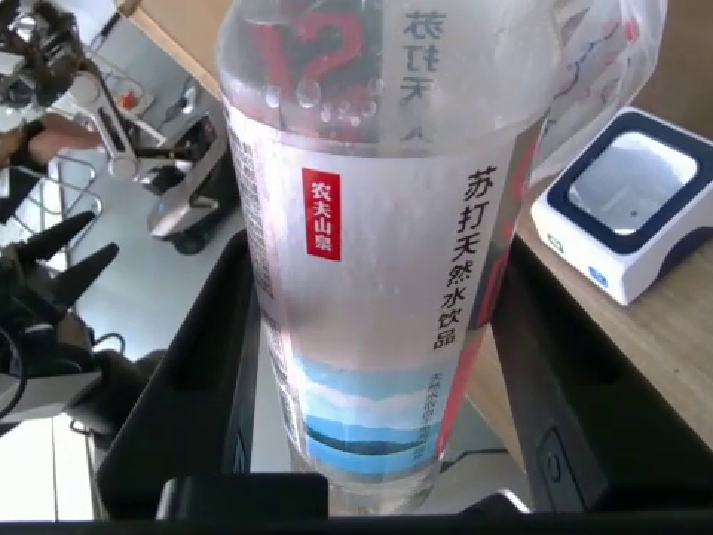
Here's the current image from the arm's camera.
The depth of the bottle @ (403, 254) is 0.08 metres.
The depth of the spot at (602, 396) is 0.08 metres.
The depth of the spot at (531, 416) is 0.09 metres.
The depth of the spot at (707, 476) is 0.07 metres.
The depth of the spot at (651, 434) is 0.07 metres.
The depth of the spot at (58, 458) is 2.13 metres.
